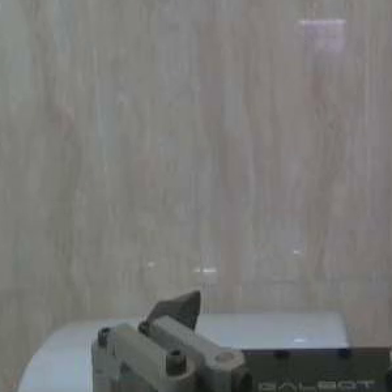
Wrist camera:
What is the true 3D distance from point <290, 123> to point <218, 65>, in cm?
12.5 cm
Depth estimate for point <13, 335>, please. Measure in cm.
78.4 cm
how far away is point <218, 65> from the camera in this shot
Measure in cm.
62.9 cm
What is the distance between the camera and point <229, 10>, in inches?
24.1 in
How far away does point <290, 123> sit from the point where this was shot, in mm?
622 mm
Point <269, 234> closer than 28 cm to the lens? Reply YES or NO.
NO
